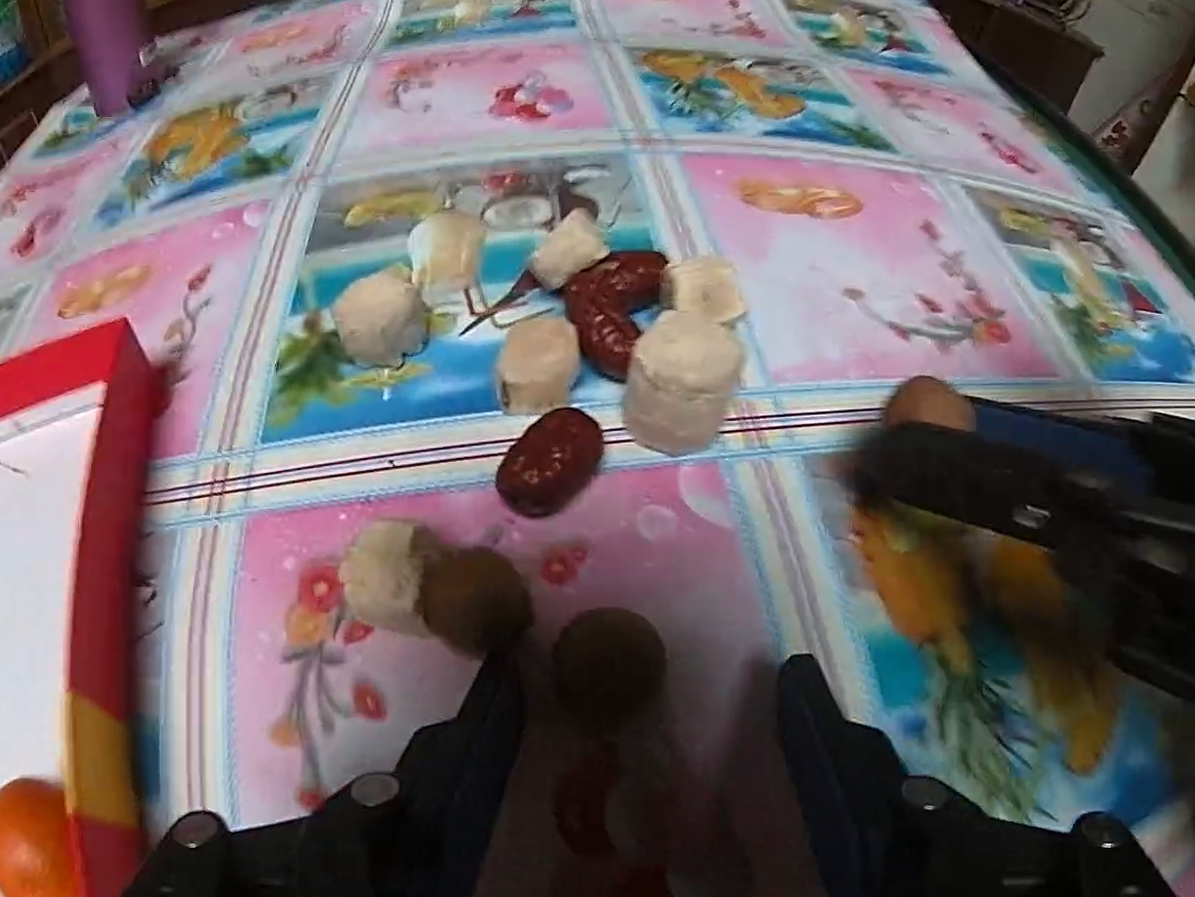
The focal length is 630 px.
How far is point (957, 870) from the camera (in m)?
0.060
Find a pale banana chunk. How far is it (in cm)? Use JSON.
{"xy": [383, 578], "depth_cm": 11.4}
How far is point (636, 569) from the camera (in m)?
0.141
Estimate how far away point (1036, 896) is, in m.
0.061
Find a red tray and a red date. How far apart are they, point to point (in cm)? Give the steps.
Red tray: at (106, 475), depth ≈ 11.0 cm
Red date: at (549, 460), depth ≈ 13.7 cm
Offset across the image ≈ 10.8 cm
Depth offset = 13.7 - 11.0 = 2.7 cm
Distance = sqrt(offset across the image^2 + depth offset^2) = sqrt(10.8^2 + 2.7^2) = 11.1 cm
